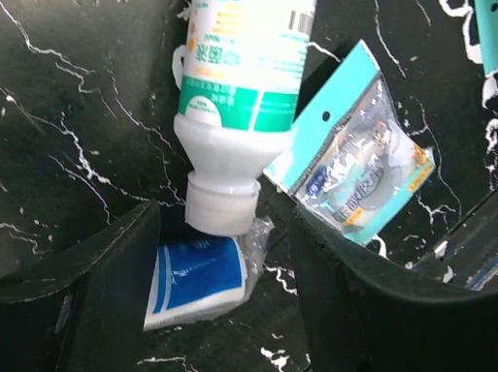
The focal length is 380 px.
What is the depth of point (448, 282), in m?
0.292
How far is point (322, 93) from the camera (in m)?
0.177
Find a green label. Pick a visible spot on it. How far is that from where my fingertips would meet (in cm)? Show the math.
Where the fingertips would meet: pixel (222, 212), depth ≈ 14.9 cm
Green label: pixel (215, 104), depth ≈ 12.7 cm
Ahead = object depth − fingertip depth = 12.7 − 14.9 = -2.2 cm
Right of the fingertips ≈ -0.2 cm
Down from the fingertips ≈ -3.9 cm
Total distance = √(ahead² + right² + down²) = √((-2.2)² + (-0.2)² + (-3.9)²) = 4.5 cm
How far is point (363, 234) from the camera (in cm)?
21.2
